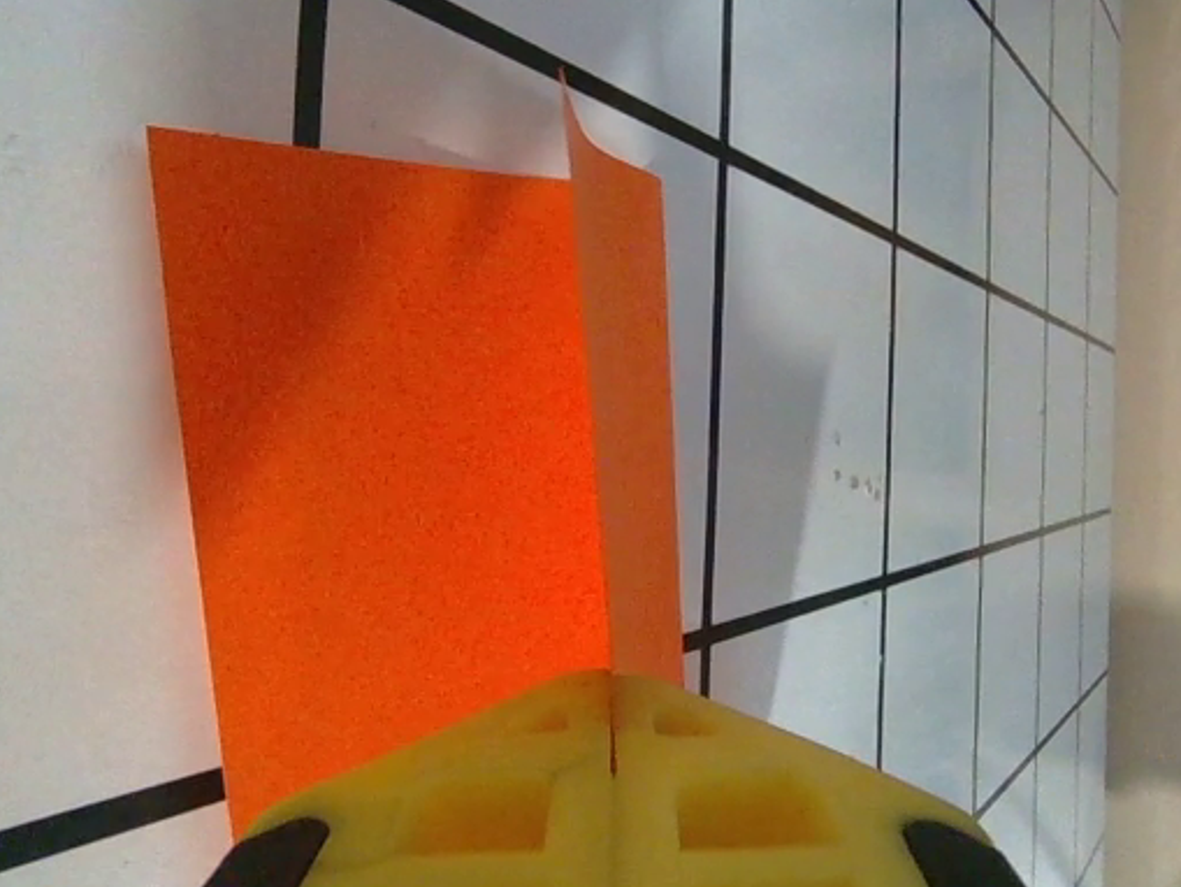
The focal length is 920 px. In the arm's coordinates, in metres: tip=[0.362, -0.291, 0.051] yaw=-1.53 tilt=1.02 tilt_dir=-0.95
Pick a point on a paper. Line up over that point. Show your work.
Paper: at (407, 428)
Spot straight below the gripper: (369, 665)
Offset right in the image ≈ 0.005 m
Offset up in the image ≈ 0.030 m
Image right, in the arm's axes = (cos(yaw), sin(yaw)) = (cos(-1.53), sin(-1.53)) = (0.041, -0.999)
Image up, in the arm's axes = (-sin(yaw), cos(yaw)) = (0.999, 0.041)
Move = offset right × image right + offset up × image up = 0.005 × (0.041, -0.999) + 0.030 × (0.999, 0.041) = (0.030, -0.004) m
Goal = tip + move = (0.362, -0.291) + (0.030, -0.004) = (0.392, -0.295) m
Distance to move = √(0.030² + (-0.004)²) = 0.030 m
Lined up before the move (within 0.02 m)? 0.030 ≥ 0.02, so no
